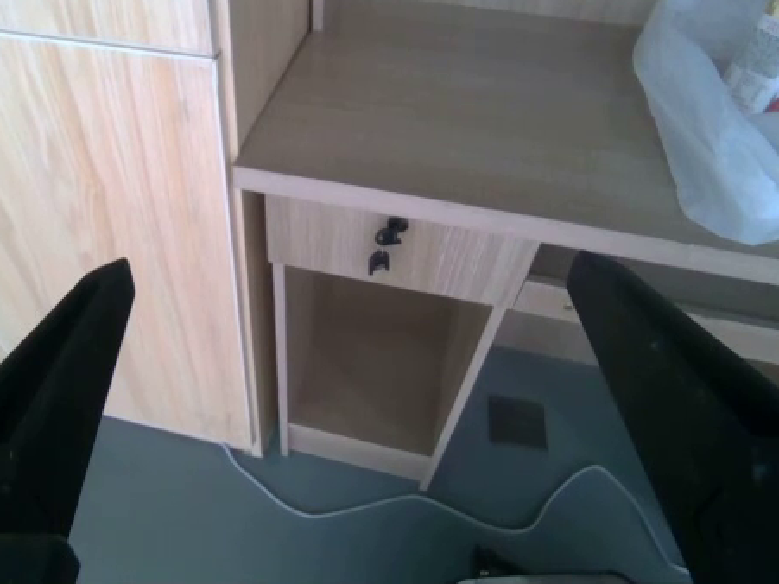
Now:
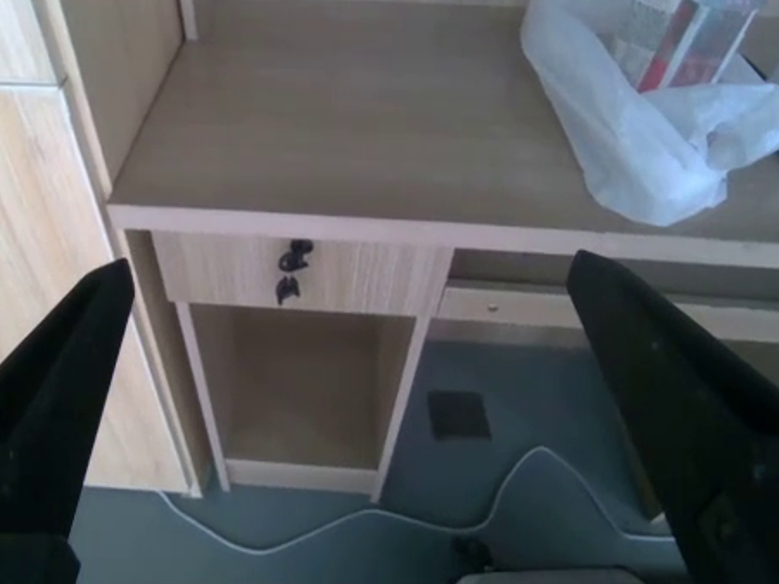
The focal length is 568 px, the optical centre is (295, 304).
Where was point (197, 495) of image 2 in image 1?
[258, 454]
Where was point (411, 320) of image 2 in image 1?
[488, 309]
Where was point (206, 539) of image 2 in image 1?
[260, 496]
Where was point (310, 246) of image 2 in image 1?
[405, 224]
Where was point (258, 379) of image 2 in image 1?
[328, 356]
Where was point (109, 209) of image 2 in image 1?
[234, 171]
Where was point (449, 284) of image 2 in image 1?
[530, 278]
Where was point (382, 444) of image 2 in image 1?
[439, 432]
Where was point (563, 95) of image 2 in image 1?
[667, 113]
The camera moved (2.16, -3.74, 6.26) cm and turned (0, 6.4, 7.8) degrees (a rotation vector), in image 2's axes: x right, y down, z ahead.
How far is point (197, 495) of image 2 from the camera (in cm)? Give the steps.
Match in image 1: (258, 454)
Lens distortion: small
Corrected for the turn = (258, 454) rotated by (0, -6.4, -7.8) degrees = (215, 464)
Parallax in y = 464 - 495 = -31 px
Pixels from centre = 464 - 304 = 160 px
Depth = (focal length · move down - pixels from centre · move ahead) / parallax = (568 · (-3.74) - 160 · 6.26) / (-31) = (-2124.32 - 1001.6) / (-31) = -3125.92 / (-31) = 100.8 cm
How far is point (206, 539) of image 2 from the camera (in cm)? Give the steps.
Match in image 1: (260, 496)
Lens distortion: small
Corrected for the turn = (260, 496) rotated by (0, -6.4, -7.8) degrees = (223, 505)
Parallax in y = 505 - 539 = -34 px
Pixels from centre = 505 - 304 = 201 px
Depth = (focal length · move down - pixels from centre · move ahead) / parallax = (568 · (-3.74) - 201 · 6.26) / (-34) = (-2124.32 - 1258.26) / (-34) = -3382.58 / (-34) = 99.5 cm
